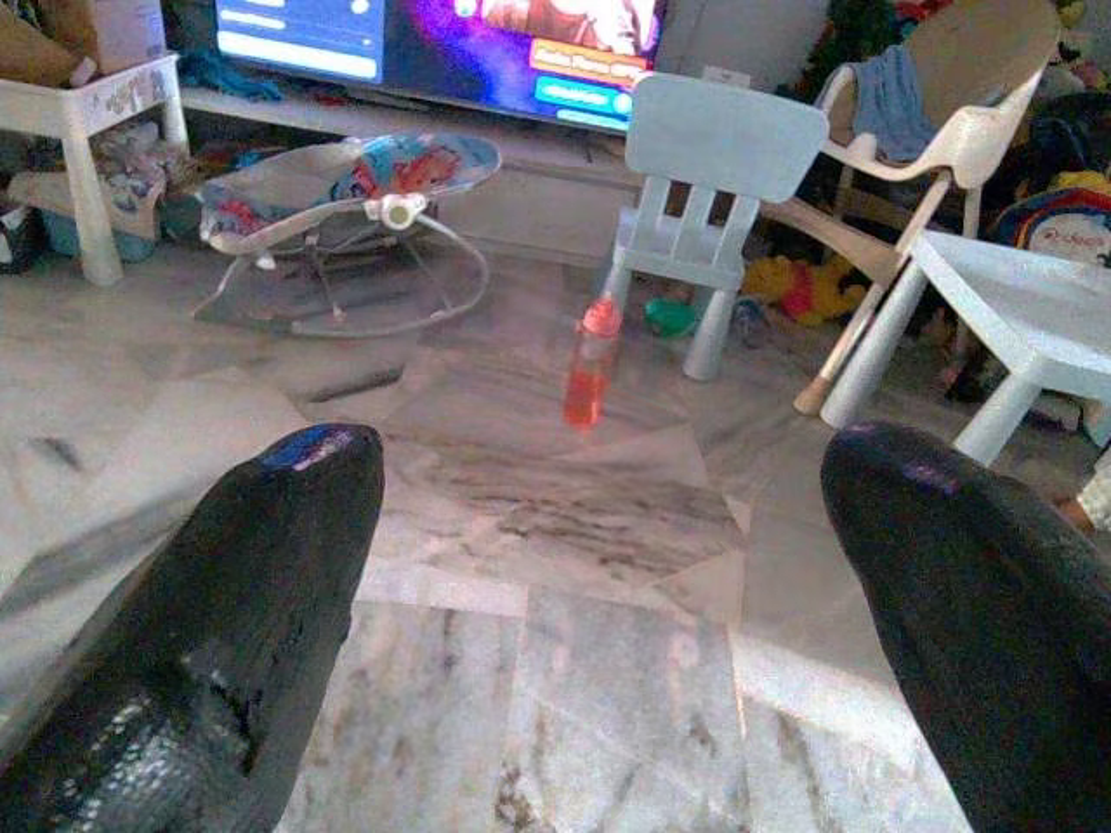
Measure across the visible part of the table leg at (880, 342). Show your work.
Real size ≈ 37.2 cm
Endpoints: (831, 426), (922, 274)
Apparent size = √((922 − 831)² + (426 − 274)²) = 177 px
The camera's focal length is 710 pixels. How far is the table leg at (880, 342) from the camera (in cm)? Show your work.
Distance from the camera = focal length × real size ÷ apparent size = 710 × 37.2 ÷ 177 = 149.2 cm
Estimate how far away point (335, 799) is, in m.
0.799
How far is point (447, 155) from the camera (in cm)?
168.3
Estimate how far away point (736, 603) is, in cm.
113.7
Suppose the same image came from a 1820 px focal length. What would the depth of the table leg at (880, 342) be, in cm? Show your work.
Distance from the camera = focal length × real size ÷ apparent size = 1820 × 37.2 ÷ 177 = 382.5 cm
